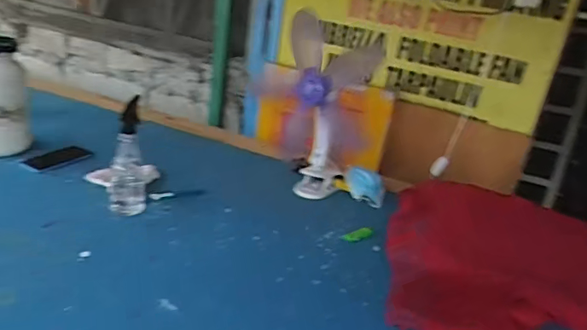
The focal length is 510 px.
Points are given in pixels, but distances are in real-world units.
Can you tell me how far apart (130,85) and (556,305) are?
1.527 m

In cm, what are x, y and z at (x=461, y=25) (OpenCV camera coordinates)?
(45.3, -37.8, 137.5)

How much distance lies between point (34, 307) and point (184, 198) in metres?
0.443

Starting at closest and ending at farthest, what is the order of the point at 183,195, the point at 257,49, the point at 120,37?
the point at 183,195, the point at 257,49, the point at 120,37

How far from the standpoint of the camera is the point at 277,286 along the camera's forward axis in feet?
3.055

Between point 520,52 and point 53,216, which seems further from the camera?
point 520,52

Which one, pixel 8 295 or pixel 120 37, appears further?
pixel 120 37

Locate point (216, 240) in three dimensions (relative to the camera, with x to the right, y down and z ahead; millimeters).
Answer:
(-157, 152, 1031)

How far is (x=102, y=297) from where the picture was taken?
82.3 cm

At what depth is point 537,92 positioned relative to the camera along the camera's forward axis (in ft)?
4.458

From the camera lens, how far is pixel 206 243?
101.3 cm

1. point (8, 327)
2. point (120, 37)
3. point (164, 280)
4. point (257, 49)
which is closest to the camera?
point (8, 327)

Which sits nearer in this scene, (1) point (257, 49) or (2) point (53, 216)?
(2) point (53, 216)

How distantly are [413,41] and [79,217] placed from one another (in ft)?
3.203

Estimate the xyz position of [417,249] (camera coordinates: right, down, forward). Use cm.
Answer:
(27.0, 18.4, 111.0)

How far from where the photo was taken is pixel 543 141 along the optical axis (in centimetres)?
247.2

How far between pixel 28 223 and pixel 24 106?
375 millimetres

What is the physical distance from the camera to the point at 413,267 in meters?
1.093

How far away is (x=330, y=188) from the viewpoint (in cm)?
130.1

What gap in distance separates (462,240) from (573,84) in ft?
5.972

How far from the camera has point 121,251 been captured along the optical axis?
3.142ft

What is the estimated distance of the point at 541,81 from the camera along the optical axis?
133.5 centimetres

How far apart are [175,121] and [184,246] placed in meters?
0.787
